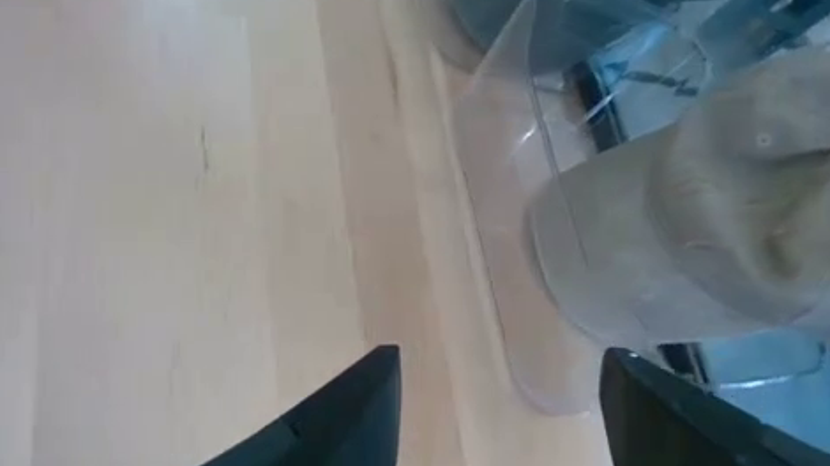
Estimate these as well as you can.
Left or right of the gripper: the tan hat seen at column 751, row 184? right
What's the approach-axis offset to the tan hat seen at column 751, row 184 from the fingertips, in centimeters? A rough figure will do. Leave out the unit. 23
